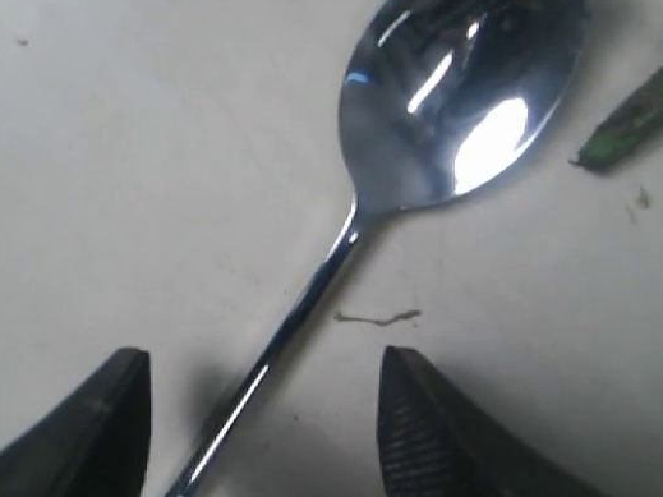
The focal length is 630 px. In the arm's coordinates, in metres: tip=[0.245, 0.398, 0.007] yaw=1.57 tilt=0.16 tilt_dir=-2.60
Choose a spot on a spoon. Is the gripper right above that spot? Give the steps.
Spoon: pixel (456, 113)
Going straight down, the gripper lands at: (273, 355)
Offset right in the image ~ 0.034 m
Offset up in the image ~ 0.054 m
Image right, in the arm's axes = (cos(yaw), sin(yaw)) = (cos(1.57), sin(1.57)) = (0.001, 1.000)
Image up, in the arm's axes = (-sin(yaw), cos(yaw)) = (-1.000, 0.001)
Move = offset right * image right + offset up * image up = 0.034 * (0.001, 1.000) + 0.054 * (-1.000, 0.001) = (-0.054, 0.034) m
New position = tip + move = (0.245, 0.398) + (-0.054, 0.034) = (0.191, 0.432) m
Length of the move = sqrt((-0.054)**2 + 0.034**2) = 0.064 m
Lined up (within 0.02 m)? 0.064 >= 0.02, so no
